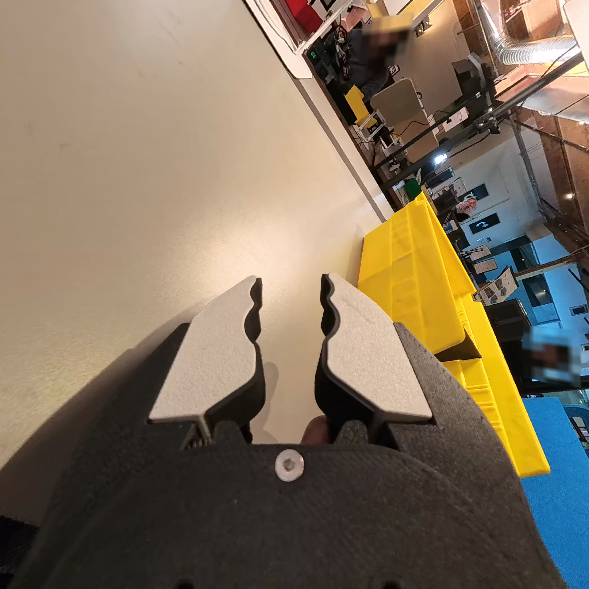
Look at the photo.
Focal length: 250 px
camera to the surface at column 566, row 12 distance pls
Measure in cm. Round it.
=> about 44 cm
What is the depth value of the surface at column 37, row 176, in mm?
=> about 108 mm
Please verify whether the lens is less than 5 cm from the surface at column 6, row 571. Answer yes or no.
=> no
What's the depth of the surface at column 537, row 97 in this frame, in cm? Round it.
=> about 393 cm
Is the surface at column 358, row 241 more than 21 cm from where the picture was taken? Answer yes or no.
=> yes
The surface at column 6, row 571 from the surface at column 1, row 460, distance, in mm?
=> about 29 mm
